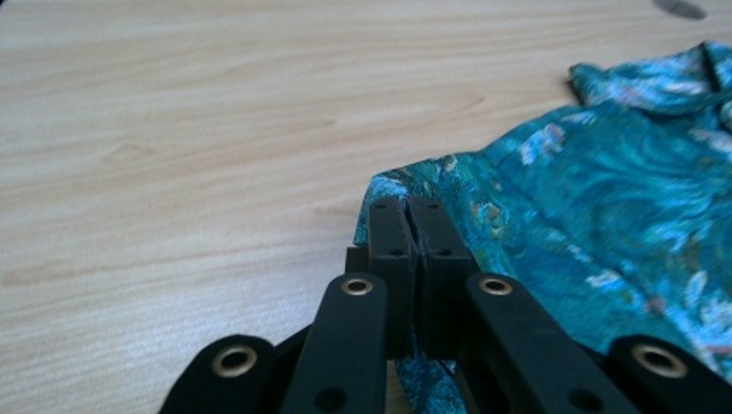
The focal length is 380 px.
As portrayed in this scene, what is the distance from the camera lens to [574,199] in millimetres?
181

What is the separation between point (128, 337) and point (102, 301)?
0.019 metres

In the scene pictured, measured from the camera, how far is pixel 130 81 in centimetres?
21.2

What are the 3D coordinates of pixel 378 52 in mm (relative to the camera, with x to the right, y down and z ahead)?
(9, -107, 257)

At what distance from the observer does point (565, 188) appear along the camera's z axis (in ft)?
0.607

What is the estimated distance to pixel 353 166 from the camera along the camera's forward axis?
0.190 meters

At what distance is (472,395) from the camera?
69 millimetres

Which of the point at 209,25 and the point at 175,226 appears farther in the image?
the point at 209,25

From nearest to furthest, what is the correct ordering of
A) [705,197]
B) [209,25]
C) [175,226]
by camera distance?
[175,226] < [705,197] < [209,25]

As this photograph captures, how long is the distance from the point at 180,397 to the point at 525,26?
344 millimetres

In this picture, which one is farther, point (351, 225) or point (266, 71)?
point (266, 71)

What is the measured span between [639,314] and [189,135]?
0.210m

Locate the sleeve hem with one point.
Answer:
(392, 190)

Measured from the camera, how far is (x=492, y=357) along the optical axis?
0.199 ft

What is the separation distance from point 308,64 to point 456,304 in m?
0.205

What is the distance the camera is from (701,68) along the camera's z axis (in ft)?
0.915

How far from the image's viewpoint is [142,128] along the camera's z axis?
0.628 ft

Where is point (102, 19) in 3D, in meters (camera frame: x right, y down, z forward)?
(-0.176, -0.125, 0.248)
